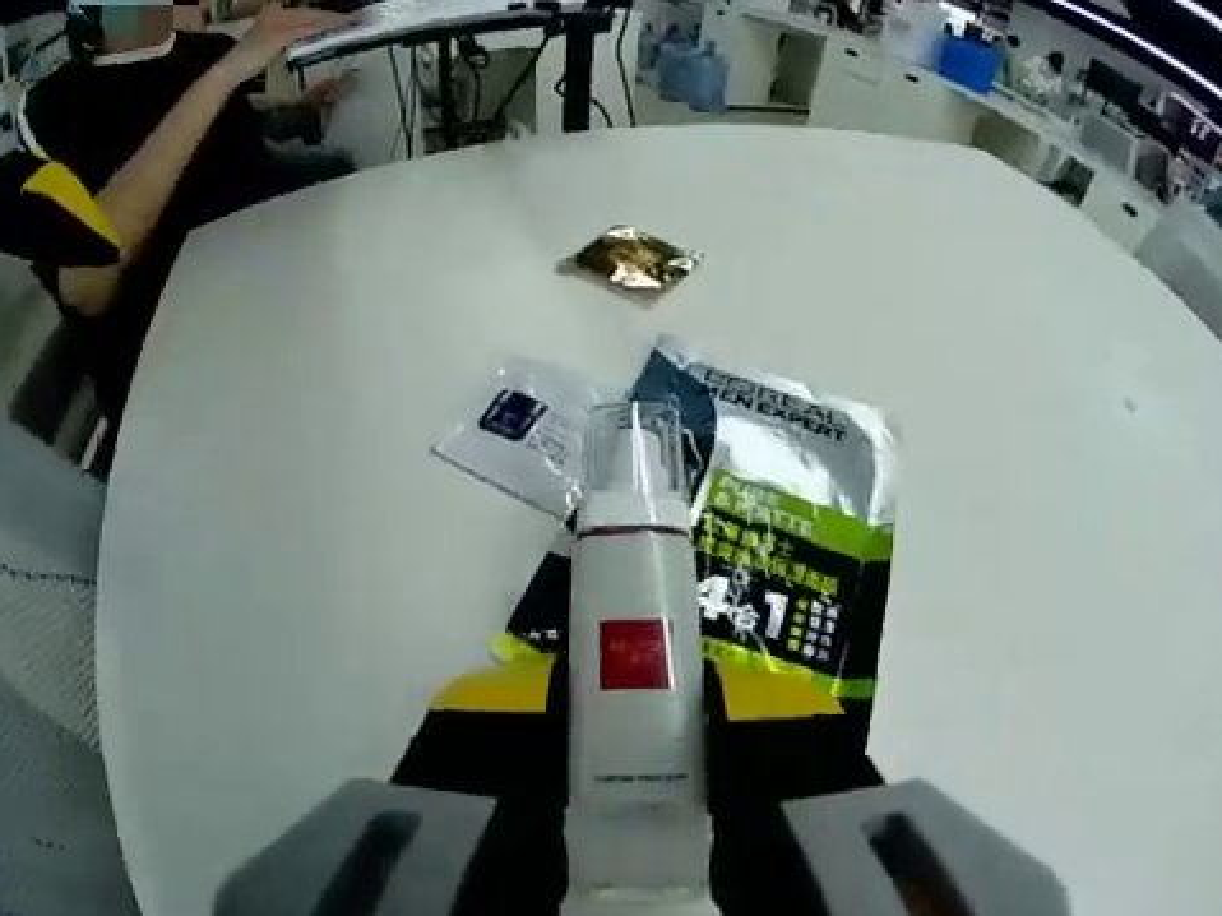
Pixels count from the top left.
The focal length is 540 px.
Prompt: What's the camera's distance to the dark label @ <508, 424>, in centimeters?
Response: 20.7 cm

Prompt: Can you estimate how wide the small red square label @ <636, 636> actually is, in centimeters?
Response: 1.3 cm

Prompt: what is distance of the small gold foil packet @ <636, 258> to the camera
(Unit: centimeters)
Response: 30.0 cm

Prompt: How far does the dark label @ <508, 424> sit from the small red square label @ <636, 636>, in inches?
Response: 4.9 in

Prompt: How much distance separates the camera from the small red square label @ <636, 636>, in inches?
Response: 4.1 in

